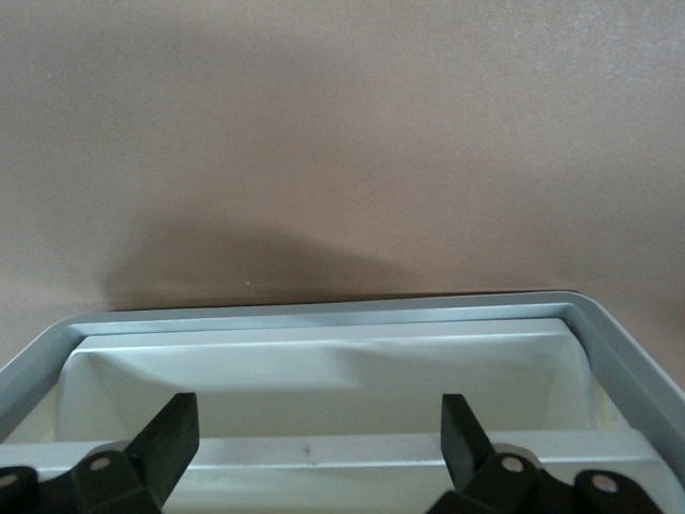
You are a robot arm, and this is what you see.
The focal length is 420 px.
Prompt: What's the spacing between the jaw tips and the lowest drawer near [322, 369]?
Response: 4.5 cm

